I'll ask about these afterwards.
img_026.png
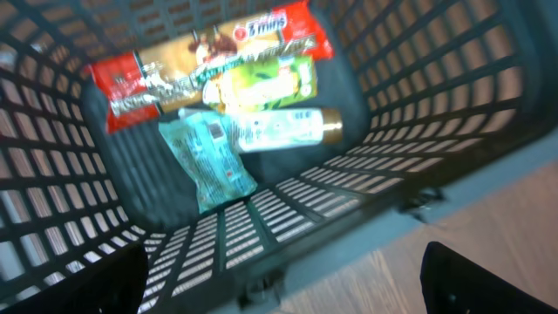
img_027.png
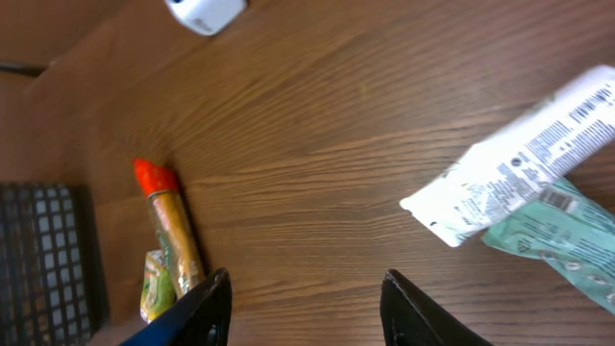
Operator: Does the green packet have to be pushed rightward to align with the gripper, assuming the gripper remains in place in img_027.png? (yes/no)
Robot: No
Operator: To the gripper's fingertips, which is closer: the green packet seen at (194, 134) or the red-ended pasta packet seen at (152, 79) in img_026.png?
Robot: green packet
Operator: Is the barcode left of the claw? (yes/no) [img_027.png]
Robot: No
